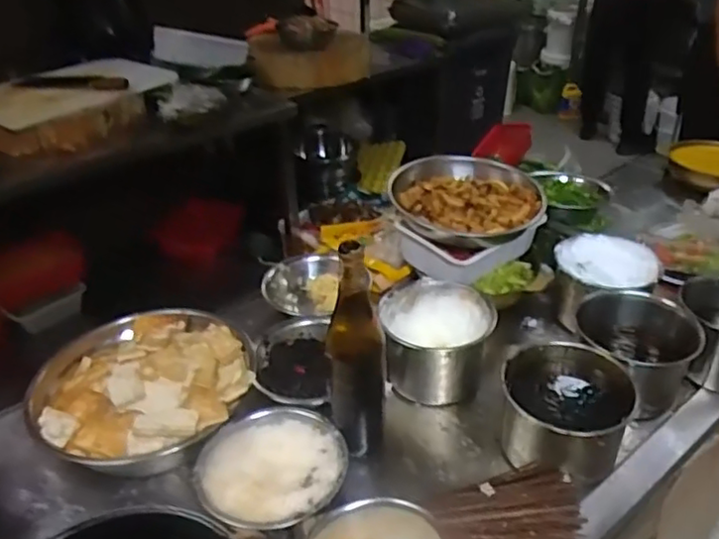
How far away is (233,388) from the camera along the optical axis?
0.759 meters

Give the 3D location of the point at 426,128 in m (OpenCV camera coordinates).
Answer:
(0.257, -0.535, 2.423)

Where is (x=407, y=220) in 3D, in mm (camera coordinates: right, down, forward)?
(73, -75, 975)

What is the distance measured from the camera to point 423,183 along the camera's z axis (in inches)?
41.17

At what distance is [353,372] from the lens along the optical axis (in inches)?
28.99

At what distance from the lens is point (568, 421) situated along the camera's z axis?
0.726m

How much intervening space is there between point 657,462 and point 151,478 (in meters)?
0.598

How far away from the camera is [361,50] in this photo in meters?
2.015

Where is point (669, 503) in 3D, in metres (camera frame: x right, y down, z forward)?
(0.282, 0.212, 0.577)

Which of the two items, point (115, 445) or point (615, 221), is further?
point (615, 221)

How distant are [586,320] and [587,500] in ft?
0.757

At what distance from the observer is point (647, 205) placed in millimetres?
1261

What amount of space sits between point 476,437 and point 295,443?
0.226 m

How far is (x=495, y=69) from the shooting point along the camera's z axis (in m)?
2.418

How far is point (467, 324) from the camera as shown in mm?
887

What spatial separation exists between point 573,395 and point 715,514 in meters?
0.185

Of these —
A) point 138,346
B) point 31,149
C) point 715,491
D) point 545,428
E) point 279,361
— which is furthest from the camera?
point 31,149

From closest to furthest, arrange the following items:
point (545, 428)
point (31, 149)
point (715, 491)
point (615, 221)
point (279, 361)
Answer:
point (715, 491), point (545, 428), point (279, 361), point (615, 221), point (31, 149)

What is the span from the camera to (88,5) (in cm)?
160.0

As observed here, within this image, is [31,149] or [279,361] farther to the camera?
[31,149]

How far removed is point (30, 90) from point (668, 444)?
144.8 cm

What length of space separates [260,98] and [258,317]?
40.63 inches
